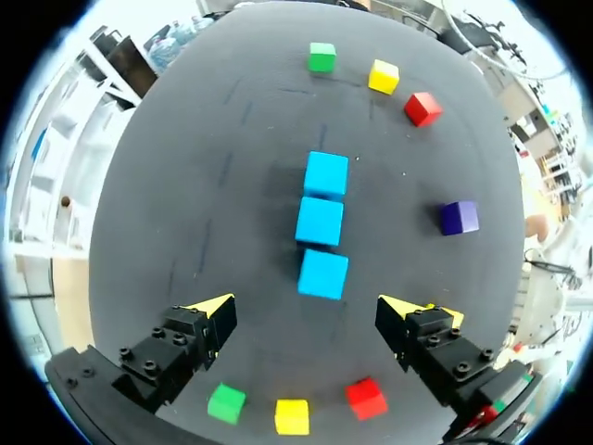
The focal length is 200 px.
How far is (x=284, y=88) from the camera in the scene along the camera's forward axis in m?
0.181

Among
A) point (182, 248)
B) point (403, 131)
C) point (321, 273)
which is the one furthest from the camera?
point (403, 131)

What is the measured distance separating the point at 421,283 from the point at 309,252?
0.119 meters

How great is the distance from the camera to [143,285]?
0.149 metres

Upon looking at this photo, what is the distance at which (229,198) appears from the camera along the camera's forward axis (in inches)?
6.45

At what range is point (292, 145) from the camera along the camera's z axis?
0.172m

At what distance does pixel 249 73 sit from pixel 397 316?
0.928 ft

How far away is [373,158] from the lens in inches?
6.79

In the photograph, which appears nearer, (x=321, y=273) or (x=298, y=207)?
(x=321, y=273)

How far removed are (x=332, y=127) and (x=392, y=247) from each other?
12.8 centimetres

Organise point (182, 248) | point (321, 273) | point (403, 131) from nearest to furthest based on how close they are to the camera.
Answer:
point (321, 273) → point (182, 248) → point (403, 131)

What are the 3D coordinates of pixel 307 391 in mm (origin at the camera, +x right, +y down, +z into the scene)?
(2, 164, 142)

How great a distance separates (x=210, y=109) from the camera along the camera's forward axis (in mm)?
176

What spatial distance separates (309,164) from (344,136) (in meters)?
0.065

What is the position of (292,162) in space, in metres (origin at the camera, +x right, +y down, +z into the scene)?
(-0.012, -0.058, 0.170)

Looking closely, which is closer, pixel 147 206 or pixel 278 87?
pixel 147 206

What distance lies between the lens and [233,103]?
0.581 feet

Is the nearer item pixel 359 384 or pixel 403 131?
pixel 359 384

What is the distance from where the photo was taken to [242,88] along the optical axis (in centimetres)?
18.0

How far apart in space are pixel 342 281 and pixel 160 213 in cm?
18.3

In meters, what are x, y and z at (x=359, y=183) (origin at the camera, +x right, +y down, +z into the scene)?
(0.048, -0.039, 0.169)

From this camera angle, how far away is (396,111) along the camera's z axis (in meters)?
0.183

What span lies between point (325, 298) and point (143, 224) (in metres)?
0.202
